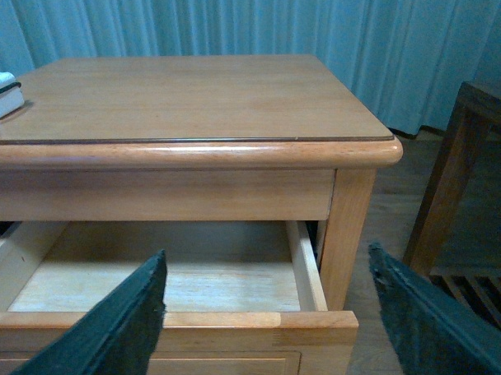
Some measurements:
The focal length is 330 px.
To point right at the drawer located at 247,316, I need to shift 1 millimetre left and 133 millimetres down.
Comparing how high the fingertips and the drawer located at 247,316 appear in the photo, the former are higher.
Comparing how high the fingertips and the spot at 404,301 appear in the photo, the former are higher.
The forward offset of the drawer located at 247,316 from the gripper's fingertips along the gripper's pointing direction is 83 millimetres.
